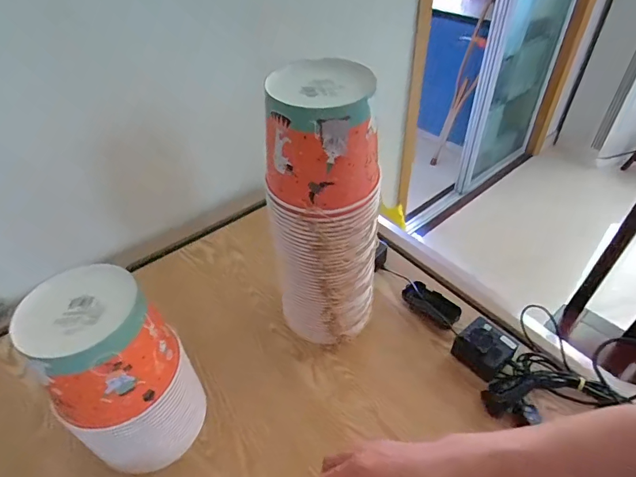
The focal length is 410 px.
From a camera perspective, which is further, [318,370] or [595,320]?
[595,320]

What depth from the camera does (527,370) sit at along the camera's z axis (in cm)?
64.7

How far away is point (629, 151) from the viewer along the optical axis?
2.263 meters

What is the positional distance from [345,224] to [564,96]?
7.658 feet

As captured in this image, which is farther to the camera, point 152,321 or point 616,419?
point 152,321

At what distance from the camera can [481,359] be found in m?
0.658

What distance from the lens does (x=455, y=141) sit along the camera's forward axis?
2.444 meters

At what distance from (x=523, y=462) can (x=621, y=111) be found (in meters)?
2.474

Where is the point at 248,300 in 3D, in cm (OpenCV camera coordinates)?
(-13.8, 12.2, 80.3)

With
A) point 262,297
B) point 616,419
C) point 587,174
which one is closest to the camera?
point 616,419

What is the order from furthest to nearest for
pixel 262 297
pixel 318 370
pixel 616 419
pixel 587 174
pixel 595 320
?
pixel 587 174 > pixel 595 320 > pixel 262 297 > pixel 318 370 > pixel 616 419

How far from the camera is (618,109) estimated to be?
7.209 feet

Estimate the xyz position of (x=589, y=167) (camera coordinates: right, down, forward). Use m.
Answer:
(1.565, -0.407, 2.357)

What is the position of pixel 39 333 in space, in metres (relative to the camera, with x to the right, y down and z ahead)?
(-0.294, 0.100, 0.431)

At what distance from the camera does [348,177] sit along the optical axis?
48.9 centimetres

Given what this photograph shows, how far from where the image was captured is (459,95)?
7.452ft

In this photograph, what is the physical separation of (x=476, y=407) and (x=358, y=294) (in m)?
0.246

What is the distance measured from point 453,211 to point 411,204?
0.374 m

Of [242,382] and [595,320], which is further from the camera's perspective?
[595,320]

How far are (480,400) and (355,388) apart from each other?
7.57 inches

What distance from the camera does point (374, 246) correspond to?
62.1 cm

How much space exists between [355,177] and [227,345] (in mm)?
422

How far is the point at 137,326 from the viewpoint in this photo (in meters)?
0.458
